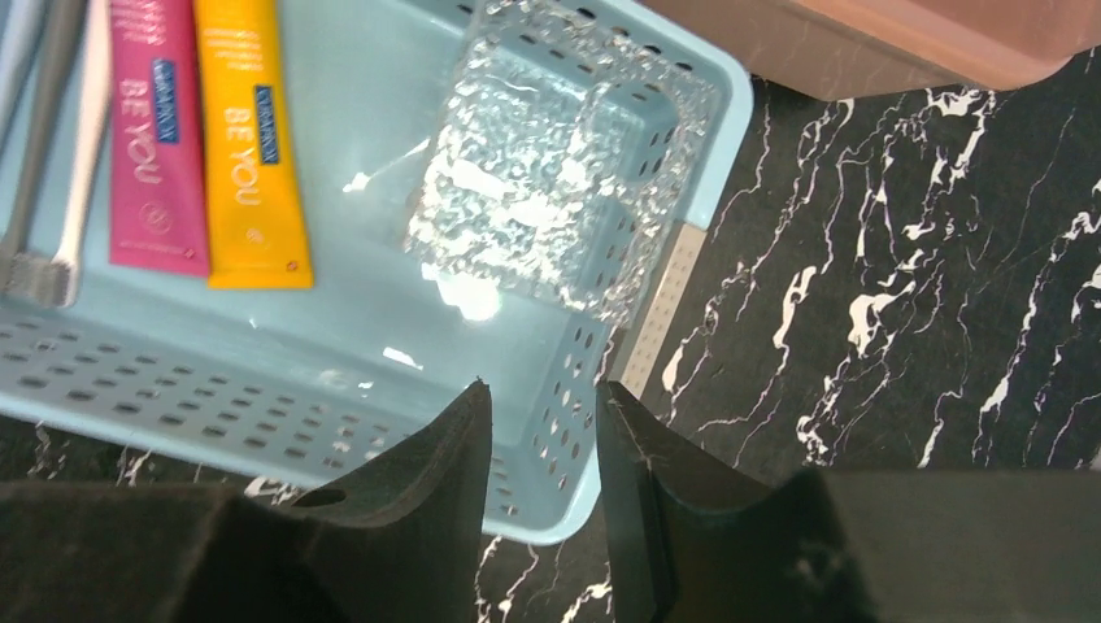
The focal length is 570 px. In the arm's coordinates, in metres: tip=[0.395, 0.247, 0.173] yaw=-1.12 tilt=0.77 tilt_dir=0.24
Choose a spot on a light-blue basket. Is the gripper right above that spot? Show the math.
Light-blue basket: pixel (261, 383)
Going straight down, the gripper lands at: (488, 319)
Gap right in the image ~ -0.107 m
Gap up in the image ~ -0.025 m
Image right, in the arm's axes = (cos(yaw), sin(yaw)) = (cos(-1.12), sin(-1.12)) = (0.436, -0.900)
Image up, in the arm's axes = (-sin(yaw), cos(yaw)) = (0.900, 0.436)
Move = gap right * image right + gap up * image up = -0.107 * (0.436, -0.900) + (-0.025) * (0.900, 0.436) = (-0.069, 0.085) m
New position = tip + move = (0.395, 0.247) + (-0.069, 0.085) = (0.326, 0.332) m
Distance to move = sqrt((-0.069)**2 + 0.085**2) = 0.109 m
Lined up (within 0.02 m)? 0.109 >= 0.02, so no
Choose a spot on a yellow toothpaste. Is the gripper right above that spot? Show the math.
Yellow toothpaste: pixel (253, 207)
Going straight down, the gripper lands at: (488, 319)
Gap right in the image ~ -0.104 m
Gap up in the image ~ 0.055 m
Image right, in the arm's axes = (cos(yaw), sin(yaw)) = (cos(-1.12), sin(-1.12)) = (0.436, -0.900)
Image up, in the arm's axes = (-sin(yaw), cos(yaw)) = (0.900, 0.436)
Move = gap right * image right + gap up * image up = -0.104 * (0.436, -0.900) + 0.055 * (0.900, 0.436) = (0.004, 0.118) m
New position = tip + move = (0.395, 0.247) + (0.004, 0.118) = (0.399, 0.365) m
Distance to move = sqrt(0.004**2 + 0.118**2) = 0.118 m
Lined up (within 0.02 m)? 0.118 >= 0.02, so no
